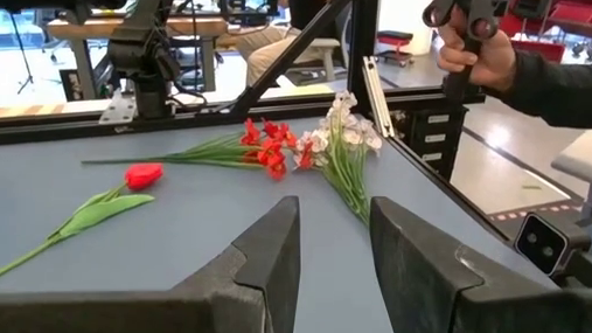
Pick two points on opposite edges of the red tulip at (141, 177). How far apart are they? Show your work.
Physical size ≈ 4.0 cm
Edges: (125, 177), (160, 177)
Size in pixels = 160 − 125 = 35 px
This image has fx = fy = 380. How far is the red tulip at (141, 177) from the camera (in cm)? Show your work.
Depth = focal length × physical size ÷ size in pixels = 380 × 4.0 ÷ 35 = 43.4 cm
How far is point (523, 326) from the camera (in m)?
0.043
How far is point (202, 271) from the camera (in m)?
0.065
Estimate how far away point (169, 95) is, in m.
0.641
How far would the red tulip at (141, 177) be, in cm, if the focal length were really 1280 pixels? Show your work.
Depth = focal length × physical size ÷ size in pixels = 1280 × 4.0 ÷ 35 = 146.3 cm
